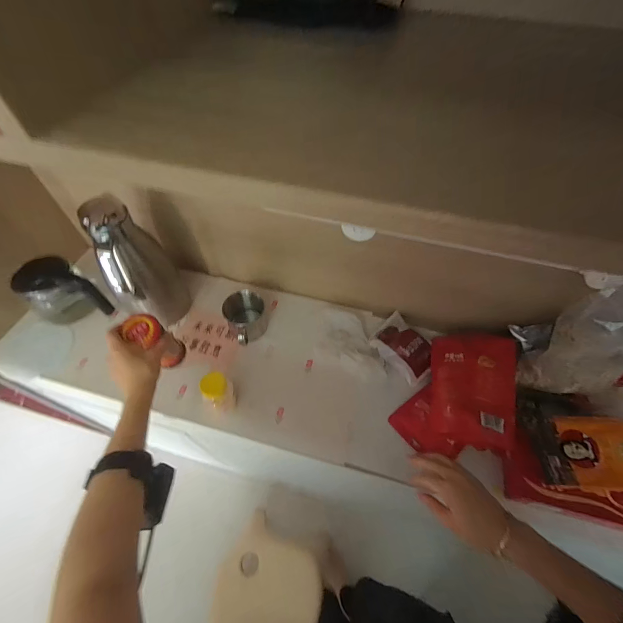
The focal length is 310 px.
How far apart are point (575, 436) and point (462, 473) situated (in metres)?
0.28

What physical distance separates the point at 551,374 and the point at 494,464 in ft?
0.65

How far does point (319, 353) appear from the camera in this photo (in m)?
0.69

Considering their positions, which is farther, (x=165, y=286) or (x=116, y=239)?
(x=165, y=286)

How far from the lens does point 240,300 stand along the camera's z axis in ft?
2.20

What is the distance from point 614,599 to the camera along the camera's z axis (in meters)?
0.32

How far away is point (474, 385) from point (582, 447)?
18.3cm

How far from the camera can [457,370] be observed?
2.083 ft

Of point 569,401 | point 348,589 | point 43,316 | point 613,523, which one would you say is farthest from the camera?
point 348,589

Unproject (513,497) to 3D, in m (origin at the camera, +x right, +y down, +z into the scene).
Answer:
(0.359, 0.330, 0.551)

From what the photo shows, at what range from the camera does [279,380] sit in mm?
670

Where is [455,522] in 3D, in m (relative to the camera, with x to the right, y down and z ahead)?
(0.188, 0.275, 0.404)

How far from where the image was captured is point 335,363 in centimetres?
67.8

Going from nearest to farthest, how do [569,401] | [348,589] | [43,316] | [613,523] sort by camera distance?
[613,523], [569,401], [43,316], [348,589]

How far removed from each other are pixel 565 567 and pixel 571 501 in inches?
8.66

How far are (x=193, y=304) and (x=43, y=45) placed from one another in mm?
573

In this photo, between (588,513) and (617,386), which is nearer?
(588,513)

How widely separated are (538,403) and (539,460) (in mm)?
168

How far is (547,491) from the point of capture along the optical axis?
0.52 metres

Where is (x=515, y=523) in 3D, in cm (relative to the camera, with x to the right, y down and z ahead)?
(25.0, 26.0, 38.0)

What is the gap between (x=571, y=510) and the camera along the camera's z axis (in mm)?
515

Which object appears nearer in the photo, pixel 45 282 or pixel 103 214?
pixel 103 214

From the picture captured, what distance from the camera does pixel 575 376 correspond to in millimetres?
579
